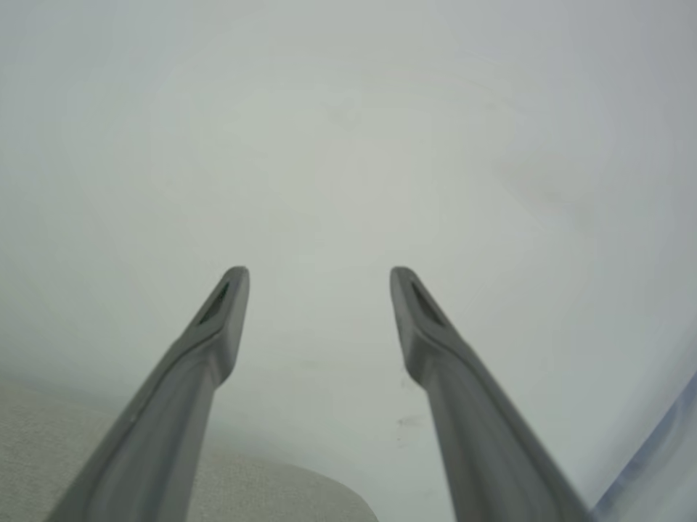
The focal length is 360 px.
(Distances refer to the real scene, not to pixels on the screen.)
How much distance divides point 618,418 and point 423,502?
407 mm

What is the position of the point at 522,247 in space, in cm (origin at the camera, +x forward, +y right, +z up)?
(59.0, 27.4, 2.2)

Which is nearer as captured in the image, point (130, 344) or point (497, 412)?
point (497, 412)

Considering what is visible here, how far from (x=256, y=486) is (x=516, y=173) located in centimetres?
55.1

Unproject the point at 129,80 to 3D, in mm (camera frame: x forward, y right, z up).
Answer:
(428, -284, 237)

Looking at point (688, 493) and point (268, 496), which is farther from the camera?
point (688, 493)

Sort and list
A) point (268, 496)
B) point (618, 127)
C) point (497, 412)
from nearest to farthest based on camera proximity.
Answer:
point (497, 412) < point (268, 496) < point (618, 127)

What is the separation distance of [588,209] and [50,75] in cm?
80.1

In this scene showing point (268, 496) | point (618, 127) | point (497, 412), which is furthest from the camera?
point (618, 127)

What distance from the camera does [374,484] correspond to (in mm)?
655

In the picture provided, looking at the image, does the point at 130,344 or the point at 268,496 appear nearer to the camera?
the point at 268,496

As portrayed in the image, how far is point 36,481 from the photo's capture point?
0.892 feet

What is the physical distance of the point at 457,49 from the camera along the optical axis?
49.9cm

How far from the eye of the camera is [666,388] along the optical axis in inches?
28.48

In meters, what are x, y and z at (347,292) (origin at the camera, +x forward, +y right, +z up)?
(0.554, -0.003, -0.048)

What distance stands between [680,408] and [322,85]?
87.9 cm

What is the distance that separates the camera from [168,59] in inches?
17.00

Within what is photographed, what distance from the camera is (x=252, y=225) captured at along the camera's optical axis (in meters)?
0.502

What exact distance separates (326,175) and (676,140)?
569mm

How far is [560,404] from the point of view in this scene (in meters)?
0.679

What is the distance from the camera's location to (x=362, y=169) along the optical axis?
0.513m

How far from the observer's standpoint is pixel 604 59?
0.541 metres

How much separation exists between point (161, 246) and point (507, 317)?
1.825 feet
